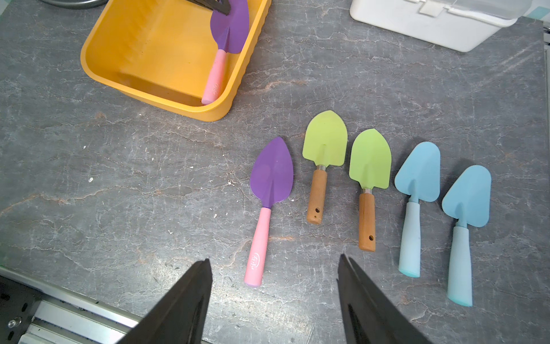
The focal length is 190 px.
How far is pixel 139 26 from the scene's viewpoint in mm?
372

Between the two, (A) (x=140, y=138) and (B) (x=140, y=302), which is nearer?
(B) (x=140, y=302)

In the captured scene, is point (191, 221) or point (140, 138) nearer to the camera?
point (191, 221)

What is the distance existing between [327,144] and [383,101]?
0.141 meters

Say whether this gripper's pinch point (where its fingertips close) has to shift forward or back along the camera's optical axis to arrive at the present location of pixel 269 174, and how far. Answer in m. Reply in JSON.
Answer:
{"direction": "forward", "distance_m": 0.231}

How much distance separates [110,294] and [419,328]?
0.468 m

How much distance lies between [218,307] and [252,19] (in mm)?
495

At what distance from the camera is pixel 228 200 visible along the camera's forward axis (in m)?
0.326

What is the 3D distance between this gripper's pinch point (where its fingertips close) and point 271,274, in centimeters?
23.2

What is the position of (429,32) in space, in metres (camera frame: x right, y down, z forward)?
(0.309, -0.244, 0.373)

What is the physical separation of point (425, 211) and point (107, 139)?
56.7 centimetres

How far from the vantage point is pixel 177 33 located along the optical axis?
1.277 ft

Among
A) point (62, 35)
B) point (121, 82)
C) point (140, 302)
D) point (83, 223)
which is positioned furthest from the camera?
point (62, 35)

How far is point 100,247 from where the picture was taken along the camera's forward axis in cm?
30.8

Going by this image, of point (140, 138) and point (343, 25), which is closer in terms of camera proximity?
point (140, 138)

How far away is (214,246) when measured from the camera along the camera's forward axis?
31.0 cm

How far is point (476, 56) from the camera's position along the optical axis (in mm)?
388

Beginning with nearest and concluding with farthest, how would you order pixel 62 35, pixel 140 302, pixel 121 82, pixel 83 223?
1. pixel 140 302
2. pixel 83 223
3. pixel 121 82
4. pixel 62 35

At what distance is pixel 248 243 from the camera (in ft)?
1.024

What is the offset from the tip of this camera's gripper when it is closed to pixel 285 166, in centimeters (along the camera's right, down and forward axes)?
(2.4, -5.1, 23.2)

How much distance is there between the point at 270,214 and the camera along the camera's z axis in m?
0.310

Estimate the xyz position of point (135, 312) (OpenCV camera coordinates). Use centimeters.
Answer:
(-20.3, 20.4, 28.9)

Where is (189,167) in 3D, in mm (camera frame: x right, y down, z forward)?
(-143, 1, 337)

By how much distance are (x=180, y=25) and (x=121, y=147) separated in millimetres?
255

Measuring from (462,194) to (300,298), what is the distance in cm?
30.7

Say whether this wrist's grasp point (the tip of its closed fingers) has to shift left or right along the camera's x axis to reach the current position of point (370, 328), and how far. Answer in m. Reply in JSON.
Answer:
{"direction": "right", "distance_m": 0.034}

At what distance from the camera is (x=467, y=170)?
0.315m
